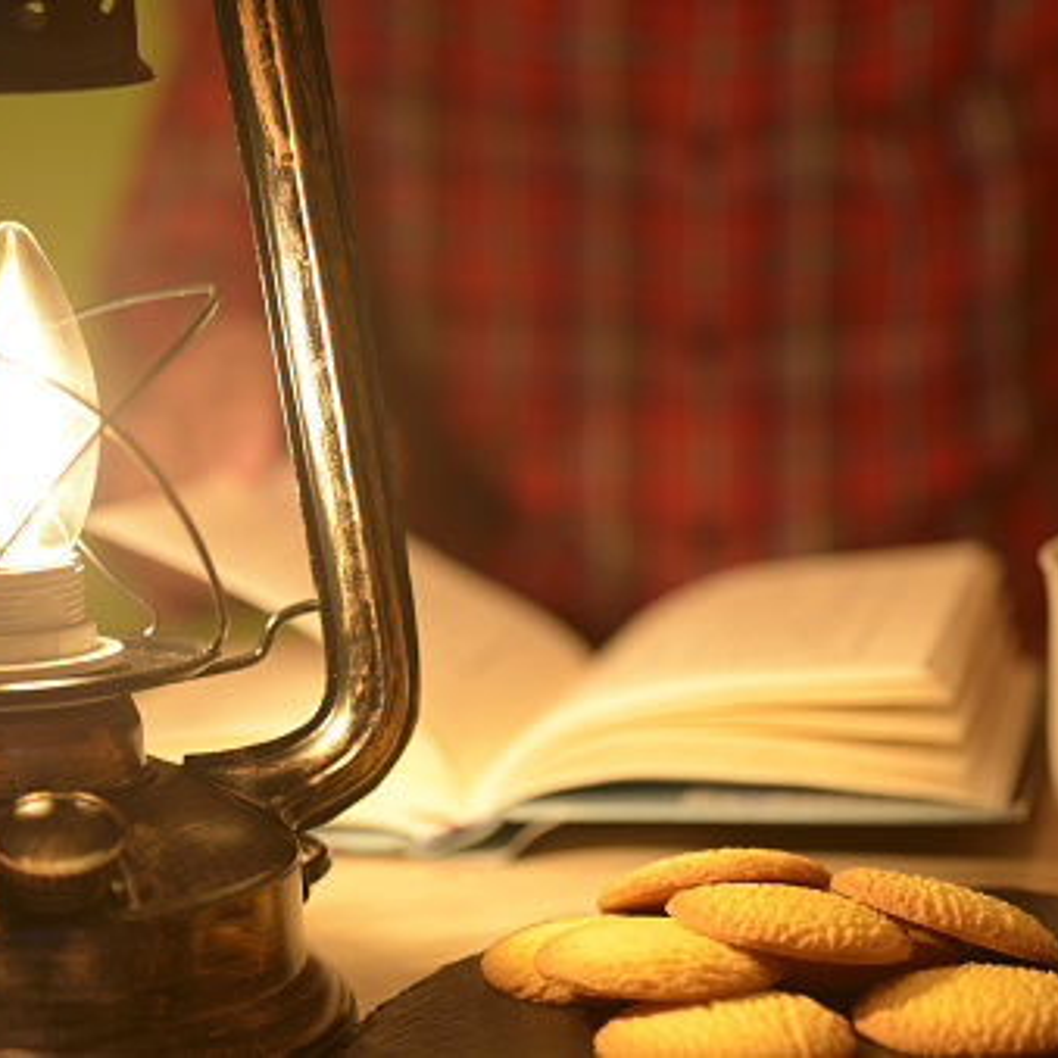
Find the depth of the book page seen at <775, 669>. Report lengths in meters.

0.798 m.

Find the depth of the open book. Report lengths in meters.

0.797 m.

Find the depth of the round cookie seen at <653, 962>. Report lengths in meters.

0.601 m.

Find the depth of the glowing light bulb seen at <17, 469>. Report lengths in meters.

0.633 m.

Find the depth of the spot at pixel <335, 248>. Report lengths in meters.

0.632 m.

Find the depth of the spot at pixel <216, 872>. Report lengths in meters.

0.604 m.

Compare the depth of the spot at pixel <1, 323> and the spot at pixel <457, 862>. Which is farther?

The spot at pixel <457, 862>.

Taking depth into account, what's the distance between the open book seen at <635, 700> and the book page seen at <775, 669>? Report lengths in meters.

0.040 m.

